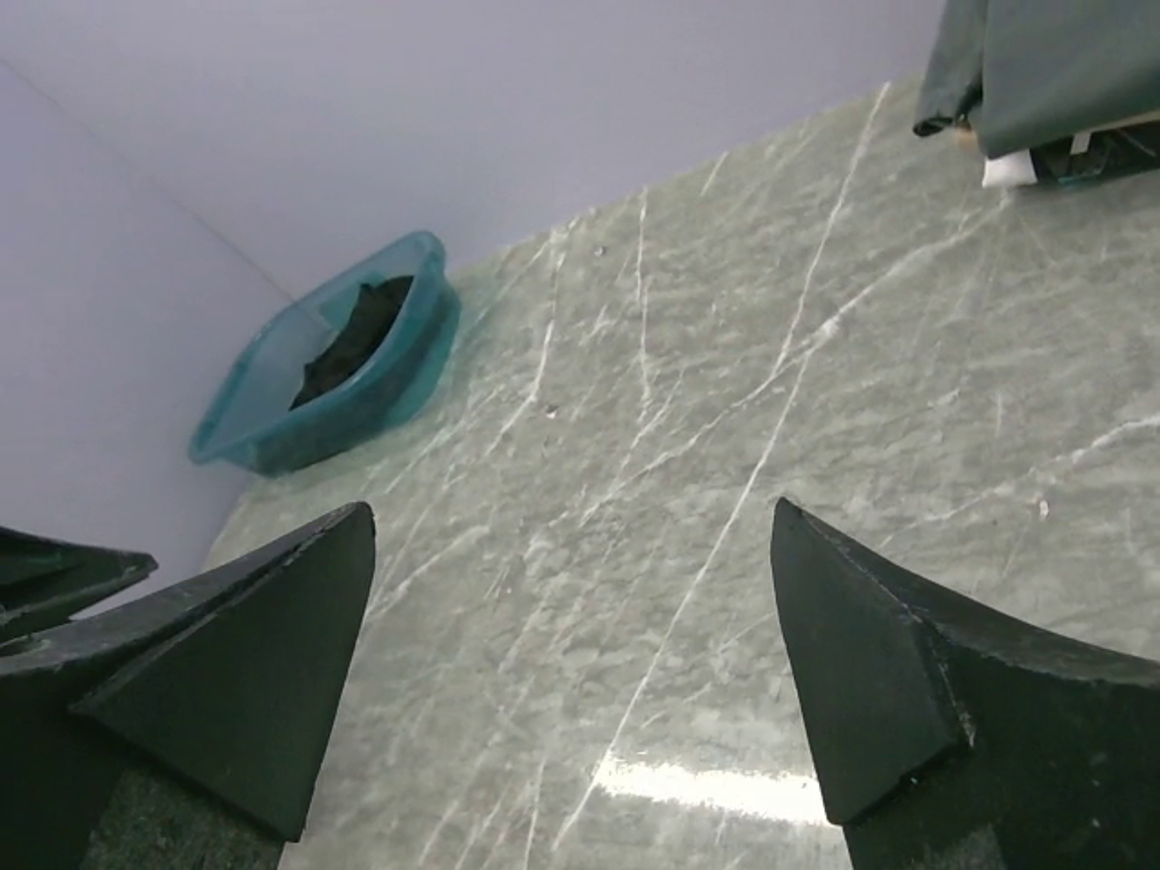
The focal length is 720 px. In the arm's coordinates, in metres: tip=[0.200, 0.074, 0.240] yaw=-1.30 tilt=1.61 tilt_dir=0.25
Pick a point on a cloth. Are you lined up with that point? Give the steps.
Cloth: at (1034, 71)
Spot straight below the gripper: (915, 794)
Gap right in the picture: about 0.177 m
Gap up in the picture: about 0.308 m
Picture right, in the arm's axes = (cos(yaw), sin(yaw)) = (cos(-1.30), sin(-1.30)) = (0.267, -0.964)
Picture up, in the arm's axes = (-sin(yaw), cos(yaw)) = (0.964, 0.267)
Move = gap right * picture right + gap up * picture up = 0.177 * (0.267, -0.964) + 0.308 * (0.964, 0.267) = (0.344, -0.088) m
New position = tip + move = (0.200, 0.074) + (0.344, -0.088) = (0.544, -0.014) m
Distance to move = sqrt(0.344^2 + (-0.088)^2) = 0.355 m
Lined up (within 0.02 m)? 0.355 >= 0.02, so no
